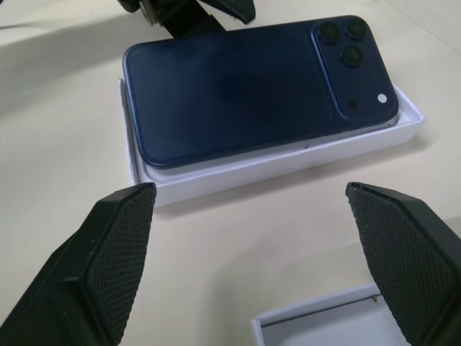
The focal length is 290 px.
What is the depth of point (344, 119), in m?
0.171
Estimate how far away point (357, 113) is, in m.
0.172
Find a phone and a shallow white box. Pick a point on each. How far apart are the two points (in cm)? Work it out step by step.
Phone: at (330, 95), depth ≈ 17.4 cm
Shallow white box: at (194, 180), depth ≈ 15.1 cm
Offset across the image ≈ 9.6 cm
Depth offset = 17.4 − 15.1 = 2.3 cm
Total distance = √(offset across the image² + depth offset²) = √(9.6² + 2.3²) = 9.9 cm
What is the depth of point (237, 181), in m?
0.160
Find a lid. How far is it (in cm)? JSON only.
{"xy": [412, 250], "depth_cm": 6.7}
